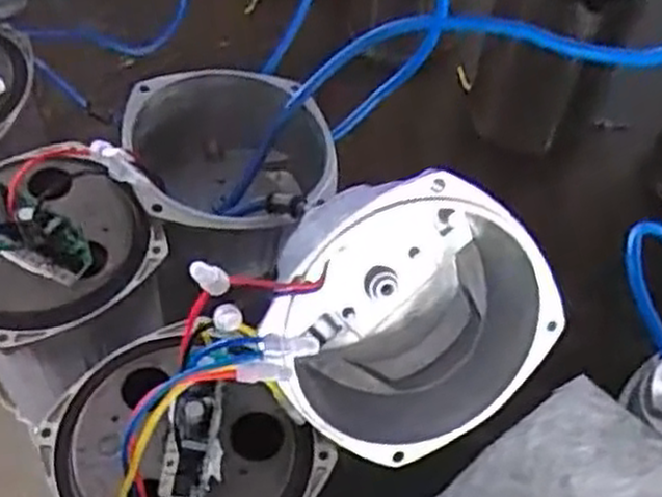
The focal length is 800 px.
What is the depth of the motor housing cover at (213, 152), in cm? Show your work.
Edges: (120, 147), (335, 147)
Actual size ≈ 14.3 cm
Size in the image = 335 − 120 = 215 px
Depth = focal length × actual size ÷ size in the image = 800 × 14.3 ÷ 215 = 53.2 cm
